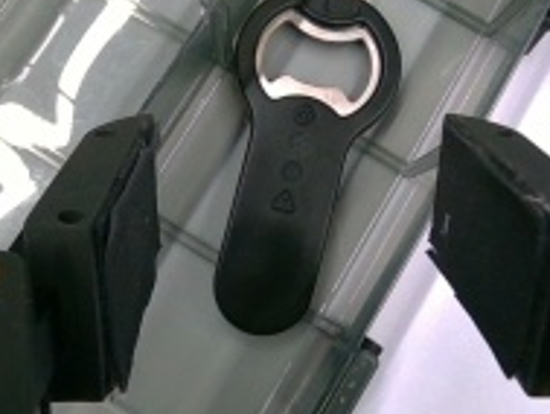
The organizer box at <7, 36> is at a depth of 17.7 centimeters.
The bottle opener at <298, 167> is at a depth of 16.5 centimeters.
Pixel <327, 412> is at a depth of 14.0 centimeters.
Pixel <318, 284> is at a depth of 17.4 centimeters.
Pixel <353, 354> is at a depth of 14.0 centimeters.
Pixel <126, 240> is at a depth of 8.5 centimeters.
